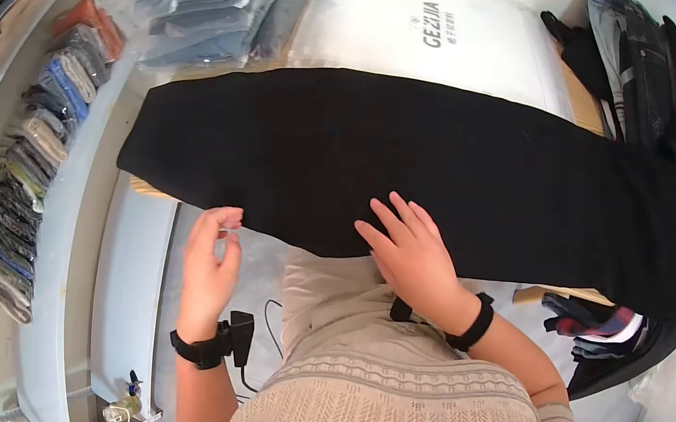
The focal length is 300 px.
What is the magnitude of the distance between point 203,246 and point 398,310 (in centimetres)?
29.3

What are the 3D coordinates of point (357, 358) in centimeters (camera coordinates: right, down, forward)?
(1.8, 12.4, 22.6)

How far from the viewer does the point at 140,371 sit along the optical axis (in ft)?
2.942

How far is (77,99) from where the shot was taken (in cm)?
59.0

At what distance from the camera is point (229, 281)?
0.946 feet

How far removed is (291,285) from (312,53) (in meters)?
0.427

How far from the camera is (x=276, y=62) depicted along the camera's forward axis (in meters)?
0.412

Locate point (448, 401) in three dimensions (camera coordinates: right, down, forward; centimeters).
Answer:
(9.3, 14.5, 18.4)

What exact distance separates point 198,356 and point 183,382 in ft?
0.170

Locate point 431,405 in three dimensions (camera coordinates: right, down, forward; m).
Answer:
(0.077, 0.145, 0.182)

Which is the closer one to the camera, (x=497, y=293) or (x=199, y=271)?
(x=199, y=271)

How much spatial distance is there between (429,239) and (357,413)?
203 millimetres

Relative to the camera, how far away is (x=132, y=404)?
81.3 centimetres

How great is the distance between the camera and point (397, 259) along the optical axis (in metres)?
0.312

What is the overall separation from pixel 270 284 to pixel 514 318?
1027mm

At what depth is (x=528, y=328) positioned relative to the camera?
104.0 cm

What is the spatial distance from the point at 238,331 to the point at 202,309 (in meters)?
0.061

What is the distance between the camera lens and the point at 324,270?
0.551m

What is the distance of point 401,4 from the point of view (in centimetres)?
44.8
